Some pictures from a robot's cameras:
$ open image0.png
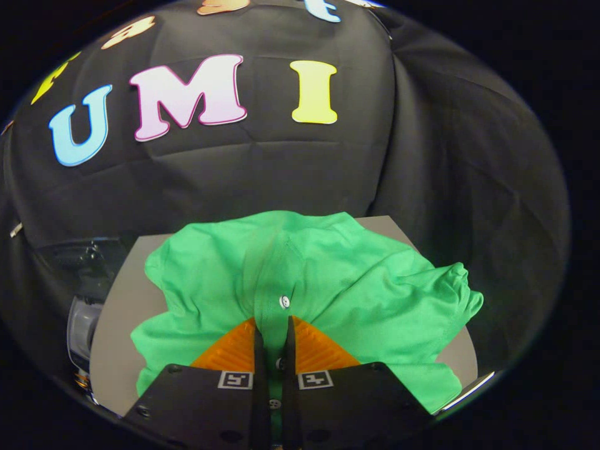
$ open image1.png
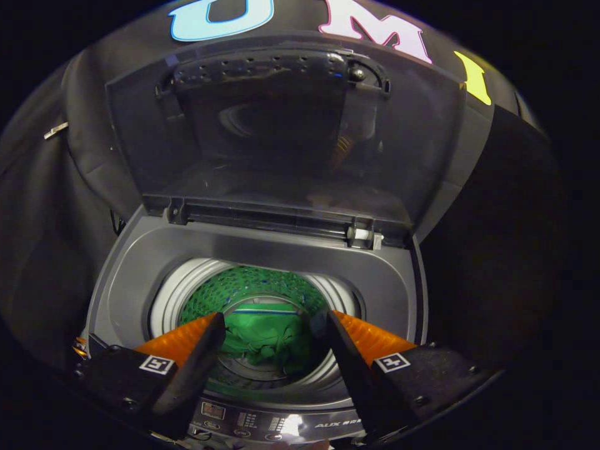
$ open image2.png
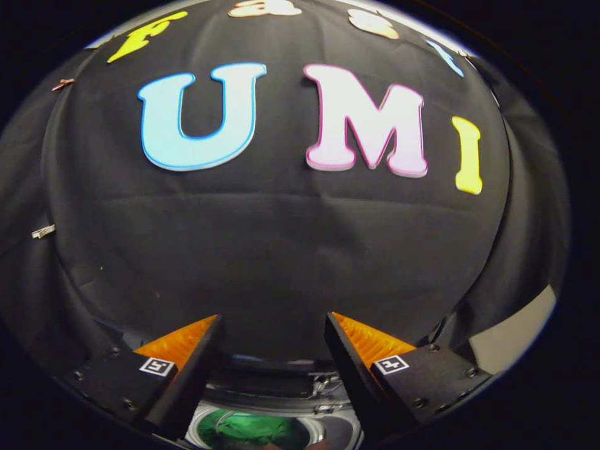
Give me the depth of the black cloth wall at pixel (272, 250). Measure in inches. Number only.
19.4
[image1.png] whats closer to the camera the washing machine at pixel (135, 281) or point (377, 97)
point (377, 97)
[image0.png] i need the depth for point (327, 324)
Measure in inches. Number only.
5.5
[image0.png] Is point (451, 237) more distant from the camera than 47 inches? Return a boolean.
false
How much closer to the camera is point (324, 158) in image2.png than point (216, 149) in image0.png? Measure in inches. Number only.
5.2
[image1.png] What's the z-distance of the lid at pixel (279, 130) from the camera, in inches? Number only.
6.2
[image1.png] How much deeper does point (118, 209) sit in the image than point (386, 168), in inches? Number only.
16.4
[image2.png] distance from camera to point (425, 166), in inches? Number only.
19.1
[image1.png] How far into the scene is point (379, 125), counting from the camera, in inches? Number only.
5.8
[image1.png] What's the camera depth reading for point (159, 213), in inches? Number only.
9.0
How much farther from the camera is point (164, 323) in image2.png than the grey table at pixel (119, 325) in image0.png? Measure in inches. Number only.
15.8
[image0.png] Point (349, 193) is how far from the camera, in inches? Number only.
32.1
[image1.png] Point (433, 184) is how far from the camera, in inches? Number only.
6.9
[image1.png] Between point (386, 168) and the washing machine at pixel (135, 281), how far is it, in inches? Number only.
12.8
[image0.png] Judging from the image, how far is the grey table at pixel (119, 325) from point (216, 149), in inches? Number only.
23.8
